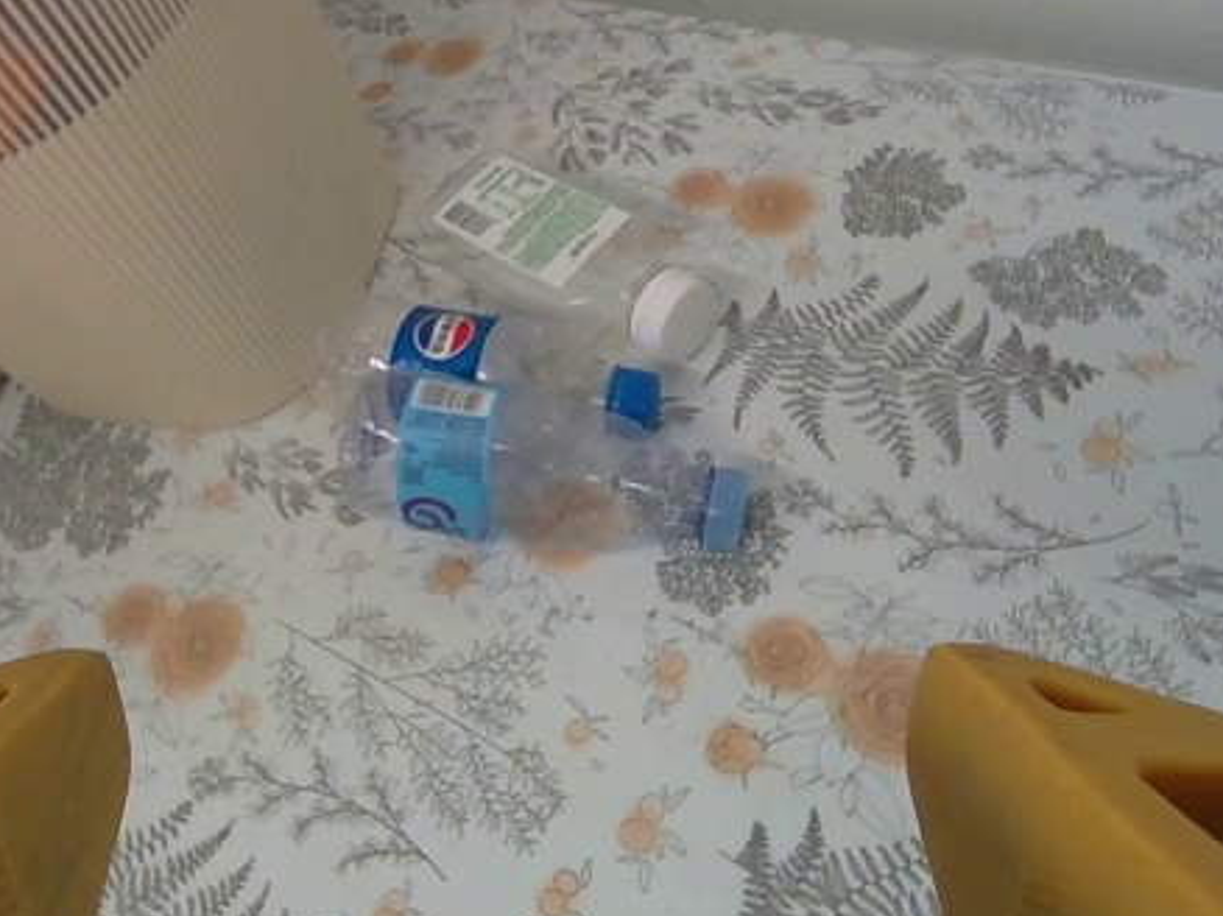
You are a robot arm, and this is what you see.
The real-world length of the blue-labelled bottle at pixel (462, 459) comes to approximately 165 mm.
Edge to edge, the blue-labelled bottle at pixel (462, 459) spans 63 mm.
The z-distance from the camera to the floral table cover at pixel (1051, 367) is 445 mm.
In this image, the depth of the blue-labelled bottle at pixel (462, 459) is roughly 424 mm.
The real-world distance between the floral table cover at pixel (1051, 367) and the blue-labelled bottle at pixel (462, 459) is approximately 241 mm.
